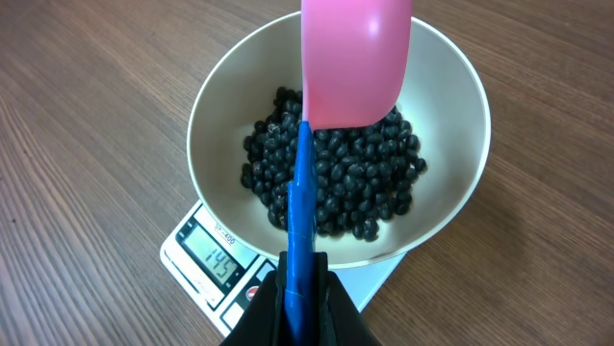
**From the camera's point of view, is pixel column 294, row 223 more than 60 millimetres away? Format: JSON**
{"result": true}

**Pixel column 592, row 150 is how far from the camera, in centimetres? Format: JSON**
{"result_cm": 24.2}

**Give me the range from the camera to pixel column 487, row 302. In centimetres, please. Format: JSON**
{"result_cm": 21.6}

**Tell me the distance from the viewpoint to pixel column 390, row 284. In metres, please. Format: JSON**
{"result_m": 0.231}

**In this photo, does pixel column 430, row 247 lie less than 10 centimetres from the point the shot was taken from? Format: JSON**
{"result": false}

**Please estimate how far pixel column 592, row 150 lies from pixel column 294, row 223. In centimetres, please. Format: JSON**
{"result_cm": 27.8}

